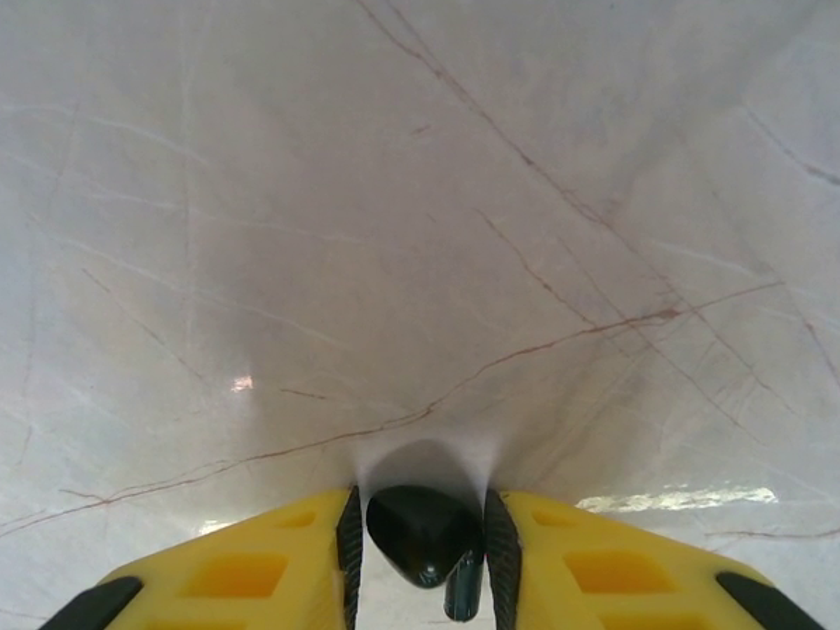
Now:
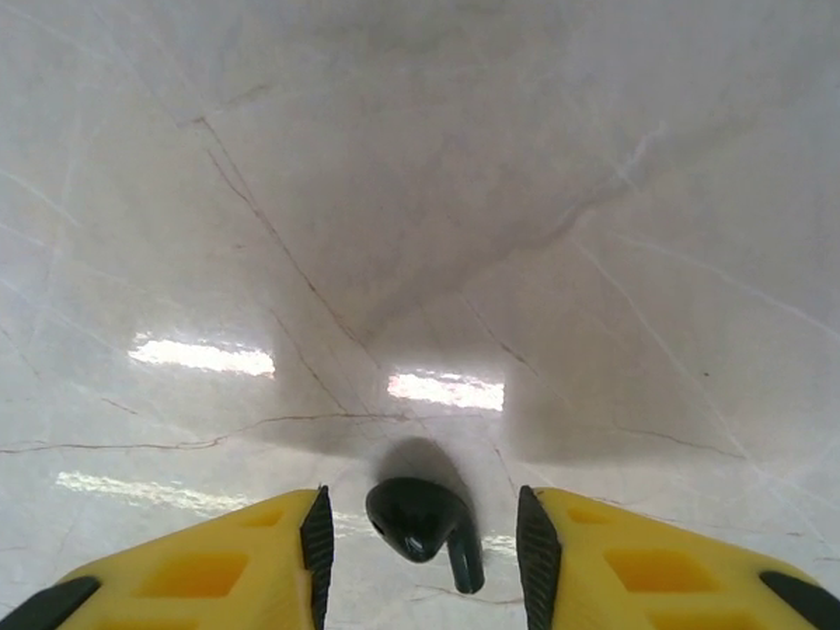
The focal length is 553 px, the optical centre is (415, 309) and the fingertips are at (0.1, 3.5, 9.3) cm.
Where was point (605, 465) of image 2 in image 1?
out of view
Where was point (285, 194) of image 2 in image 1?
[472, 31]
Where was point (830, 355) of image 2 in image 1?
out of view
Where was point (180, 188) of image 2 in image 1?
[328, 73]
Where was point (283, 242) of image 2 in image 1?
[480, 104]
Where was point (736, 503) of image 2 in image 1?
out of view
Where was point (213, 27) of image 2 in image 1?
out of view
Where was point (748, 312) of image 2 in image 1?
out of view
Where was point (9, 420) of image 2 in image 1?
[181, 443]
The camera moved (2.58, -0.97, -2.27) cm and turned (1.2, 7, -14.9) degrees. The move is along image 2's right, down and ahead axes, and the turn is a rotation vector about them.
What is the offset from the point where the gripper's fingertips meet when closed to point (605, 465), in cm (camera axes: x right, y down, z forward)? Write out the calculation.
In image 1: out of view, so can't triangulate
Estimated depth ≈ 10.1 cm
Right of the camera = (x - centre x) · depth / focal length = (605 - 415) · 10.1 / 553 = 3.5 cm
Down from the camera = (y - centre y) · depth / focal length = (465 - 309) · 10.1 / 553 = 2.8 cm
From the fingertips = (right, down, depth) - fingertips = (3.5, 2.8, 10.1) - (0.1, 3.5, 9.3) = (3.4, -0.7, 0.8) cm
Is that point where the fingertips would close? maybe
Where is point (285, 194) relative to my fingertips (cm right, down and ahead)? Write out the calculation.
In image 1: (472, 31)
Lens distortion: small
With the camera's turn undone = (472, 31) rotated by (-1.2, -7, 14.9) degrees = (471, 63)
Shift in x = 471 - 285 = 186 px
Pixels from centre = 471 - 415 = 56 px
Depth = (focal length · move right - pixels from centre · move ahead) / shift = (553 · 2.58 - 56 · (-2.27)) / 186 = (1426.74 - (-127.12)) / 186 = 1553.86 / 186 = 8.4 cm
Right of the camera = (x - centre x) · depth / focal length = (285 - 415) · 8.4 / 553 = -2.0 cm
Down from the camera = (y - centre y) · depth / focal length = (194 - 309) · 8.4 / 553 = -1.7 cm
From the fingertips = (right, down, depth) - fingertips = (-2.0, -1.7, 8.4) - (0.1, 3.5, 9.3) = (-2.1, -5.2, -0.9) cm
Is that point where the fingertips would close? no
